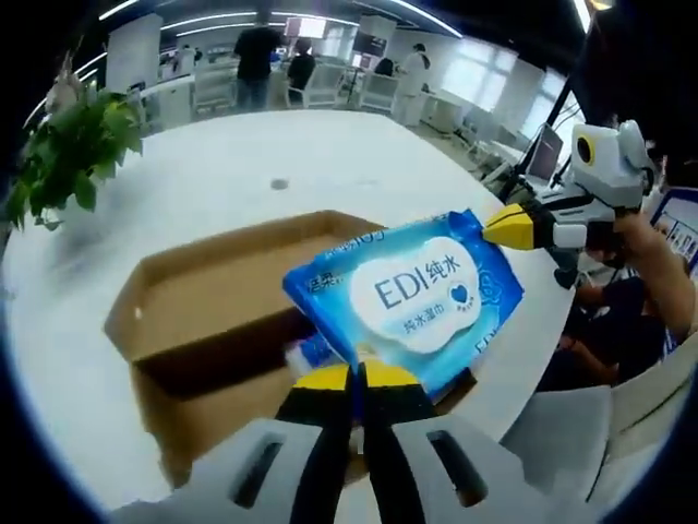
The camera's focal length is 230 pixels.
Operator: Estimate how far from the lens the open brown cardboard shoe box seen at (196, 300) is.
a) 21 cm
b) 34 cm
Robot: a
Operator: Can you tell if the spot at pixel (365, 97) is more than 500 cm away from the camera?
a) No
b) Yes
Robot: a
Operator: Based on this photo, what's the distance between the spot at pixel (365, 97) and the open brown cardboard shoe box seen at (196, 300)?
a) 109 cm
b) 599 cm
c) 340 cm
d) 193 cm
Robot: c
